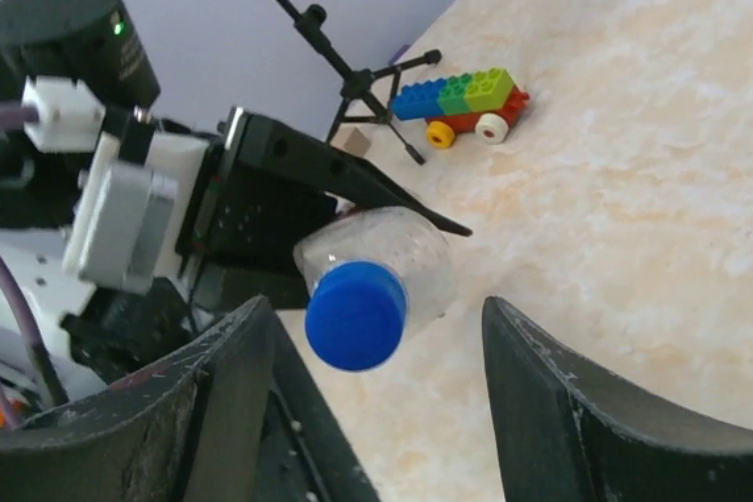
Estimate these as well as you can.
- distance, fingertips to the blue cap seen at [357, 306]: 2 cm
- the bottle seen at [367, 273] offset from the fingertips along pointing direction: 2 cm
